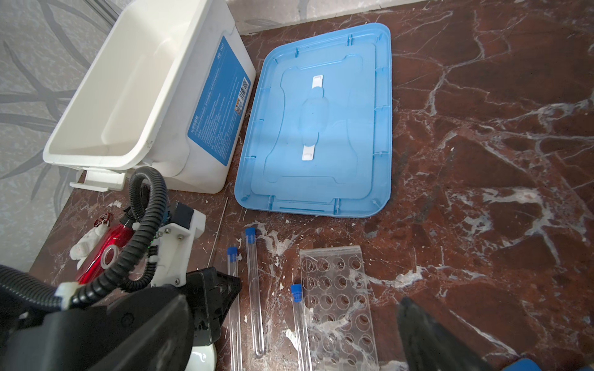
Operator: In a vertically flipped version of this photo, is the white plastic bin at pixel (155, 110) on the left or right?
Robot: Left.
Operator: I want a half-size crop that excludes the white plastic bin at pixel (155, 110). Which half do I discard, left or right?
Robot: Left.
